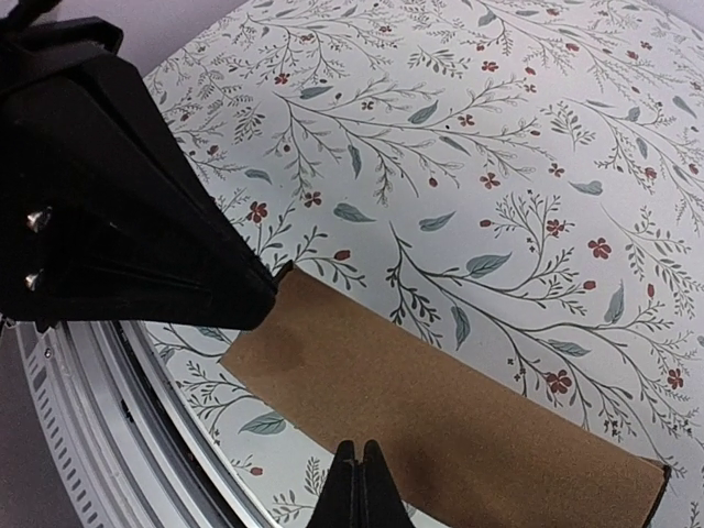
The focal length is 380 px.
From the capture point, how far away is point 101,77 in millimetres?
66

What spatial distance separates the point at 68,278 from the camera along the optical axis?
81 millimetres

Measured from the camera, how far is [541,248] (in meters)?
0.229

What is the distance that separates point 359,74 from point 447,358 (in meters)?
0.297

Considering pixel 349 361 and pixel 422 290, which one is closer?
pixel 349 361

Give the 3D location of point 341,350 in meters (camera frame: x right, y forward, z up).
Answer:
(-0.004, 0.135, -0.032)

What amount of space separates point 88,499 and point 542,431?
336 mm

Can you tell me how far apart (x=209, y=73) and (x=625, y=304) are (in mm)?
476

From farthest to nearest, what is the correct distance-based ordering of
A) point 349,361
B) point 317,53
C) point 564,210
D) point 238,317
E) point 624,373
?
point 317,53 → point 564,210 → point 624,373 → point 349,361 → point 238,317

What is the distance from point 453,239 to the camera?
245 millimetres

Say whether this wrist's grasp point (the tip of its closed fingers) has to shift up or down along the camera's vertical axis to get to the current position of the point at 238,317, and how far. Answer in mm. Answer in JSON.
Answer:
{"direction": "up", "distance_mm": 38}

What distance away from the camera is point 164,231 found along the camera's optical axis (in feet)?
0.247

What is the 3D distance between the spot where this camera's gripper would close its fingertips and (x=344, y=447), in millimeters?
11

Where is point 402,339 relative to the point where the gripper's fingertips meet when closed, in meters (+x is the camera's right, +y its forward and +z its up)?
(0.016, 0.040, 0.025)

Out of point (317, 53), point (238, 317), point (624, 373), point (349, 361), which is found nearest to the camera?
point (238, 317)

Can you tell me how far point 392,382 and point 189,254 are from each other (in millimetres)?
81

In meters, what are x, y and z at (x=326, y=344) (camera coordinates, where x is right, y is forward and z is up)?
(-0.010, 0.138, -0.031)

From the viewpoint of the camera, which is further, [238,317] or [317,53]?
[317,53]

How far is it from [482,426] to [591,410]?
12.6 cm

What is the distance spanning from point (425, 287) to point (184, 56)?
454 millimetres

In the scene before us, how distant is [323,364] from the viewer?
13.4cm

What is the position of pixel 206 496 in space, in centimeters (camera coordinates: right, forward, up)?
(-10.2, 21.2, -16.3)

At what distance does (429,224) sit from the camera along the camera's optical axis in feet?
0.829

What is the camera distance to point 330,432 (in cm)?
12.3

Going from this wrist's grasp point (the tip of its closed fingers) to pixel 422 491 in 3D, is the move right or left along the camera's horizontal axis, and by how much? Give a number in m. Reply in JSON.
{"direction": "right", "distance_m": 0.022}

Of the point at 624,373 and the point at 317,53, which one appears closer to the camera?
the point at 624,373

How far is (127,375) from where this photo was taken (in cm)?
25.6
